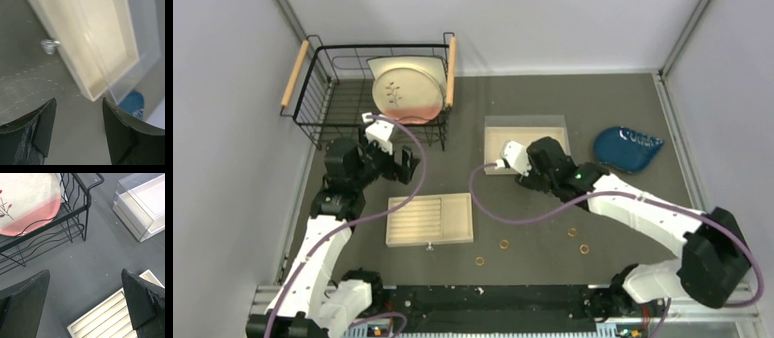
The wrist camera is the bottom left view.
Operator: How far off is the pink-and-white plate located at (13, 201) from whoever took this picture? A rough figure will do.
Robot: 0.32 metres
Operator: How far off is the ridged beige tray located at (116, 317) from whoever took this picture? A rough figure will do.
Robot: 0.30 metres
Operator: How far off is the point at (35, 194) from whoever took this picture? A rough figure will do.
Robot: 0.33 metres
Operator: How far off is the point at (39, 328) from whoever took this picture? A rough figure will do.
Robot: 0.31 metres
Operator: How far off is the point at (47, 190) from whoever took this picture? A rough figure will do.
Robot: 0.33 metres
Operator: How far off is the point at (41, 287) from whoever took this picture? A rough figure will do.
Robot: 0.13 metres
